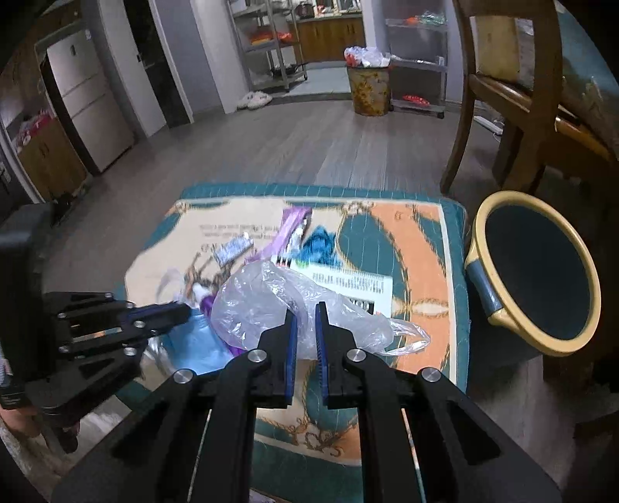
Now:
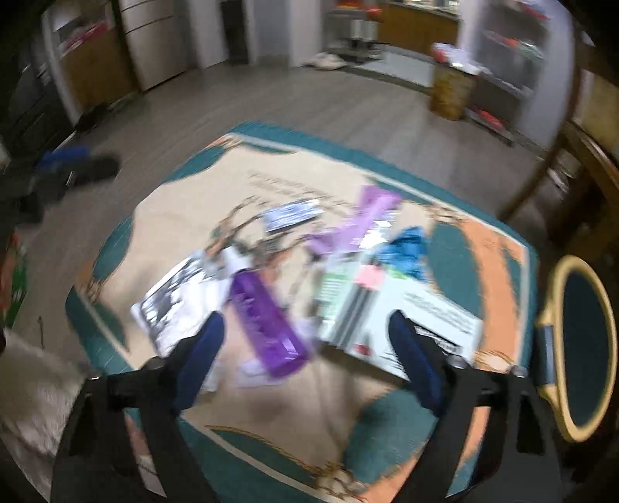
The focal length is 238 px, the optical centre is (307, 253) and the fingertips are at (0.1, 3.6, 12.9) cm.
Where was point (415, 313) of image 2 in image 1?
[323, 288]
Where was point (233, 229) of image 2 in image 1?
[196, 272]
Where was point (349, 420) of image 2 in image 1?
[302, 379]
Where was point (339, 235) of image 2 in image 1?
[262, 252]
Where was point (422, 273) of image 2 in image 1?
[334, 258]
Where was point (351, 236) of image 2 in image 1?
[270, 251]
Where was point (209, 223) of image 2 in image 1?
[180, 273]
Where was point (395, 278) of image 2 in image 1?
[300, 267]
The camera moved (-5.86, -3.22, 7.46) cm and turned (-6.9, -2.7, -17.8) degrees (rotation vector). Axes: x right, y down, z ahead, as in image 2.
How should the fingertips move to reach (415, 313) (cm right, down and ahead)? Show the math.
Same point in image 1: (323, 288)
Lens distortion: too large to triangulate
Depth ≈ 15.3 cm
Right of the camera ≈ 7.7 cm
Down from the camera ≈ 4.3 cm
Offset = (right, down, depth) − fingertips = (7.7, 4.3, 15.3) − (0.1, 3.6, 12.9) = (7.6, 0.7, 2.4) cm
Between the fingers? no
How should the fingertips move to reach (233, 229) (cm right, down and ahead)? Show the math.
Same point in image 1: (196, 272)
Lens distortion: too large to triangulate
Depth ≈ 24.3 cm
Right of the camera ≈ -7.8 cm
Down from the camera ≈ -2.5 cm
Offset = (right, down, depth) − fingertips = (-7.8, -2.5, 24.3) − (0.1, 3.6, 12.9) = (-7.9, -6.1, 11.4) cm
Between the fingers? no
